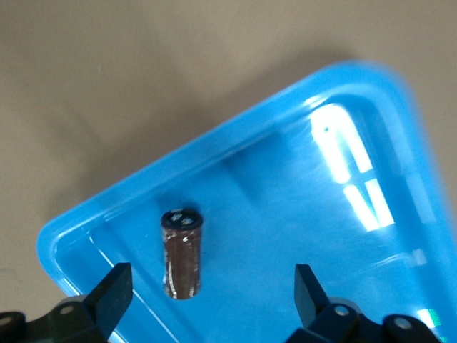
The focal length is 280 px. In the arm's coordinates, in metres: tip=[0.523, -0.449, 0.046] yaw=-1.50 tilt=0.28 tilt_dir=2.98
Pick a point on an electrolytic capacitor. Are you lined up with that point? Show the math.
Electrolytic capacitor: at (181, 223)
Going straight down, the gripper lands at: (220, 235)
Gap right in the image: about -0.025 m
Gap up in the image: about 0.020 m
Image right, in the arm's axes = (cos(yaw), sin(yaw)) = (cos(-1.50), sin(-1.50)) = (0.071, -0.997)
Image up, in the arm's axes = (-sin(yaw), cos(yaw)) = (0.997, 0.071)
Move = gap right * image right + gap up * image up = -0.025 * (0.071, -0.997) + 0.020 * (0.997, 0.071) = (0.018, 0.026) m
New position = tip + move = (0.523, -0.449) + (0.018, 0.026) = (0.541, -0.423) m
Length of the move = sqrt(0.018^2 + 0.026^2) = 0.032 m
Lined up (within 0.02 m)? 0.032 >= 0.02, so no
